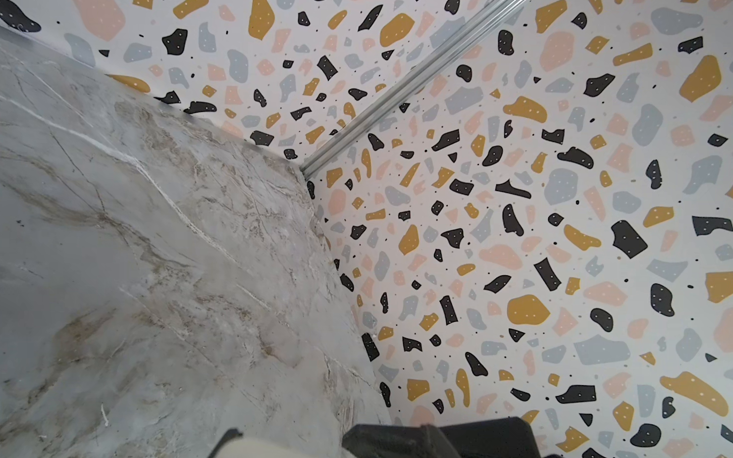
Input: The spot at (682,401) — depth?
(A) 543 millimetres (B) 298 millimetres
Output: (A)
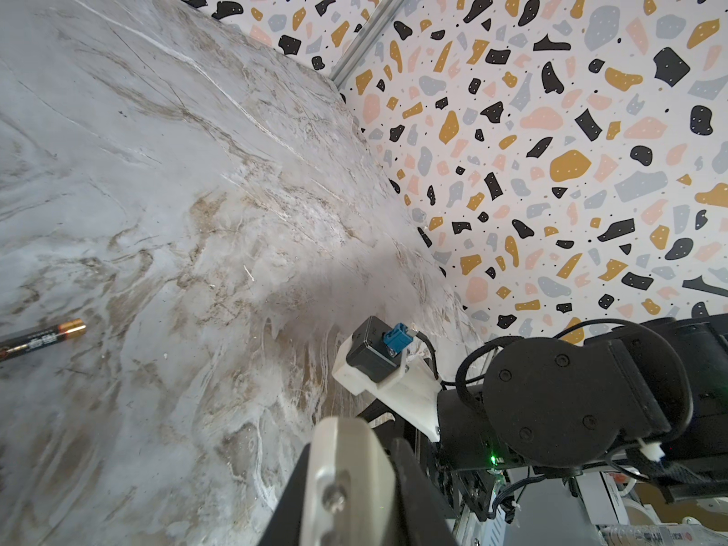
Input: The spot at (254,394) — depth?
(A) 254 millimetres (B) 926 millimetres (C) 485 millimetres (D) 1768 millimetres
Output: (A)
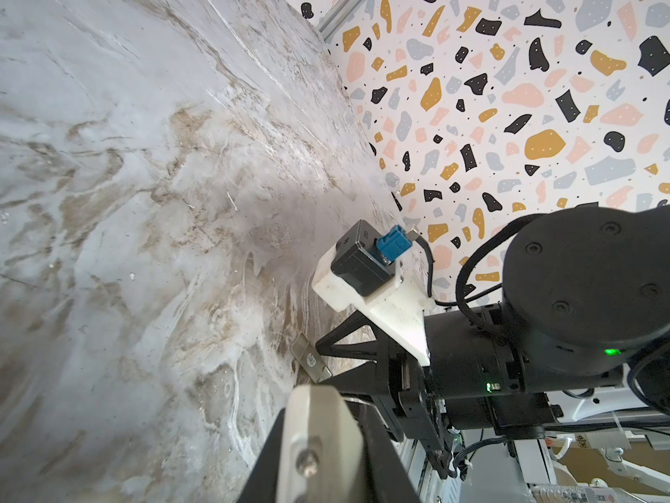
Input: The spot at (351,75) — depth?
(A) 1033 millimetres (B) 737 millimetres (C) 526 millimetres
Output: (B)
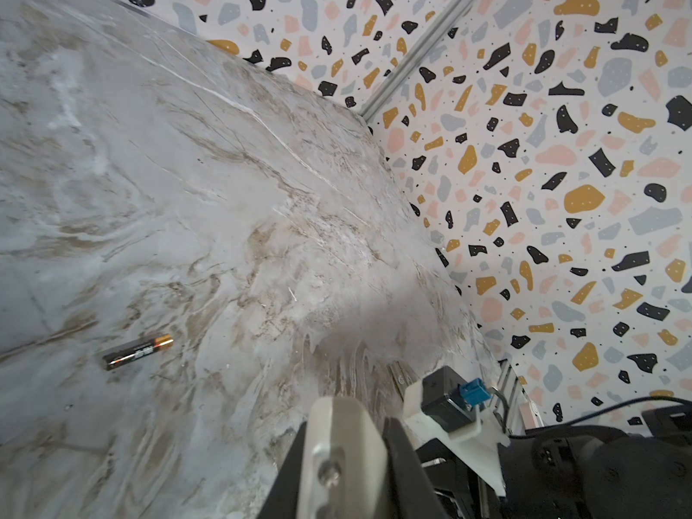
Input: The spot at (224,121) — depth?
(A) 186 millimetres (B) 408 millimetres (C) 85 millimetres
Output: (B)
